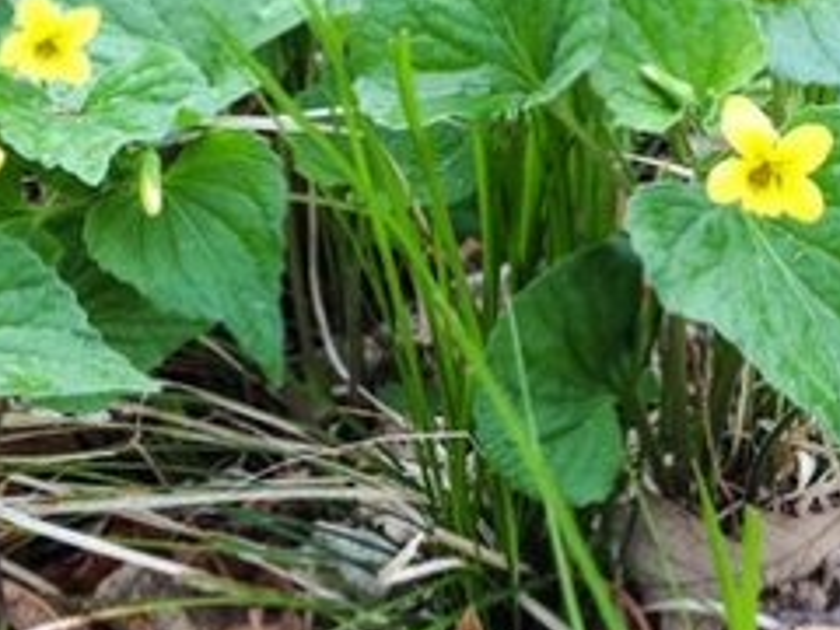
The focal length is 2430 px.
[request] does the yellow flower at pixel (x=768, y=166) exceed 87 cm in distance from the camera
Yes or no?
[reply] No.
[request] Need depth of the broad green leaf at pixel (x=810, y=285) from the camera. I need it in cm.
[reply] 37.9 cm.
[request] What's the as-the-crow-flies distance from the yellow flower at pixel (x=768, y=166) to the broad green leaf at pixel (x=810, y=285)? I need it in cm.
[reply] 2.0 cm.
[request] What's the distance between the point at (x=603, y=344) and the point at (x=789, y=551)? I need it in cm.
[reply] 6.0 cm.
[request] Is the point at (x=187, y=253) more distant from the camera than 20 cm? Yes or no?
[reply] Yes.
